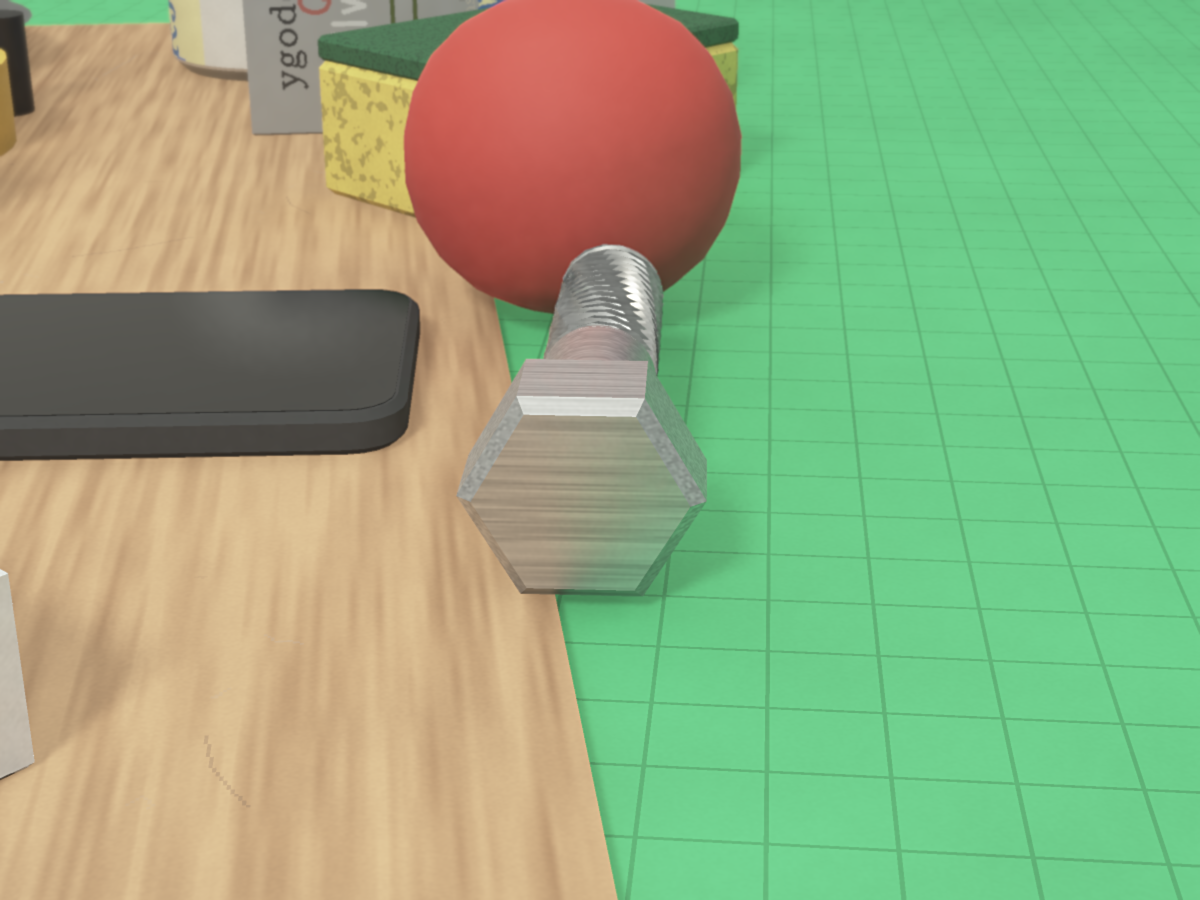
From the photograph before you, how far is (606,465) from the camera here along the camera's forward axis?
0.26 metres

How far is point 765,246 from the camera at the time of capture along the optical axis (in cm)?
44.3

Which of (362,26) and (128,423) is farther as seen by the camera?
(362,26)

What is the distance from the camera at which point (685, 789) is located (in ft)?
0.75

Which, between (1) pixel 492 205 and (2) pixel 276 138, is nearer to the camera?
(1) pixel 492 205

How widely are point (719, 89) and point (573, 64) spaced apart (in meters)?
0.03

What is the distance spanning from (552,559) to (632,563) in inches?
0.46

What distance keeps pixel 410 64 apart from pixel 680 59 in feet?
0.33

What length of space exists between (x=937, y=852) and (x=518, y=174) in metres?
0.18

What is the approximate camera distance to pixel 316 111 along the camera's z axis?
0.54 meters

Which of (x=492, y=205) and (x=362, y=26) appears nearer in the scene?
(x=492, y=205)

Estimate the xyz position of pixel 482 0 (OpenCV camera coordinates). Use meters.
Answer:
(-0.034, -0.129, 0.528)

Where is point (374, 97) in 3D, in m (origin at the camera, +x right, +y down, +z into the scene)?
(-0.055, -0.086, 0.450)

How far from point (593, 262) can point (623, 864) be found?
0.15m

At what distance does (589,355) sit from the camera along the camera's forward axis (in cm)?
29.0

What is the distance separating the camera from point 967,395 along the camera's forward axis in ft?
1.15

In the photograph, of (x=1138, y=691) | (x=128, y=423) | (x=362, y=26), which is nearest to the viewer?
(x=1138, y=691)

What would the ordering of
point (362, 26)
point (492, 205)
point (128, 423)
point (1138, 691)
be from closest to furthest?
1. point (1138, 691)
2. point (128, 423)
3. point (492, 205)
4. point (362, 26)

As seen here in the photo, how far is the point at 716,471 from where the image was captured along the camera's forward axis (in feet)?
1.04

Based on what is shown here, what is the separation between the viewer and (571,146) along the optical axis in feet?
1.14

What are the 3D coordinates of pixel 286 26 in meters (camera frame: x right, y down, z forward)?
(-0.089, -0.121, 0.524)

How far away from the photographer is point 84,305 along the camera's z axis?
0.37 metres

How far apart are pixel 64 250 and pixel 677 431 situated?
0.22m
